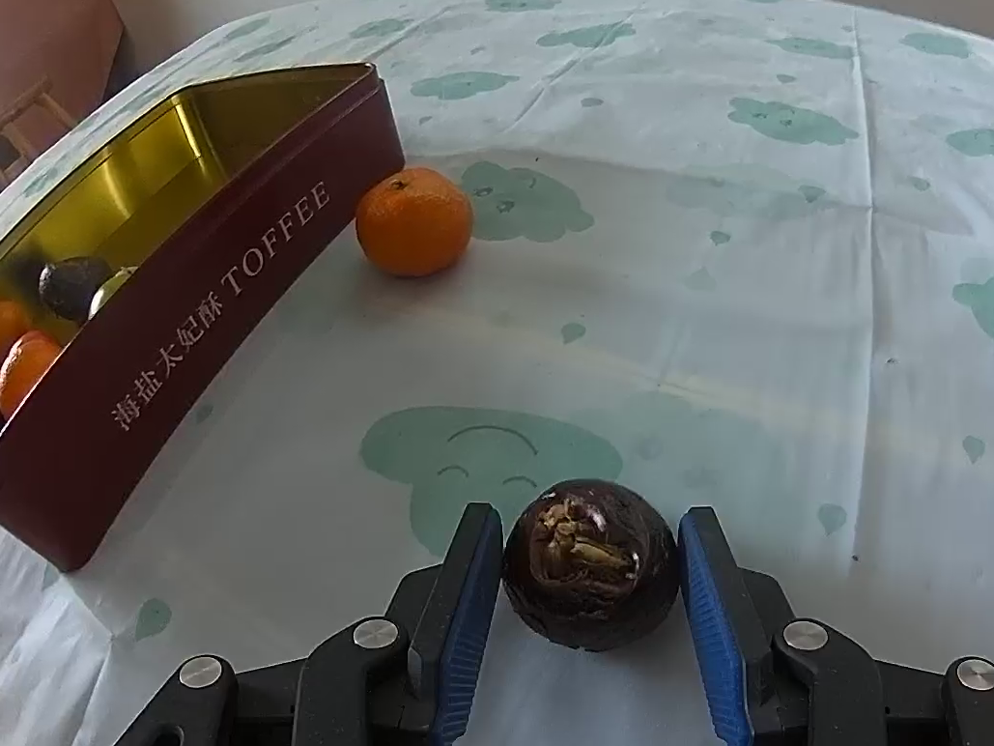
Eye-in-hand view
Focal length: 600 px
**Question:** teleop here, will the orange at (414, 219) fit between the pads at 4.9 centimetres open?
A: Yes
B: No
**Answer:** A

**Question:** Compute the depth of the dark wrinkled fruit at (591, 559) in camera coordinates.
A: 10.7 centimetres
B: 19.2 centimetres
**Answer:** A

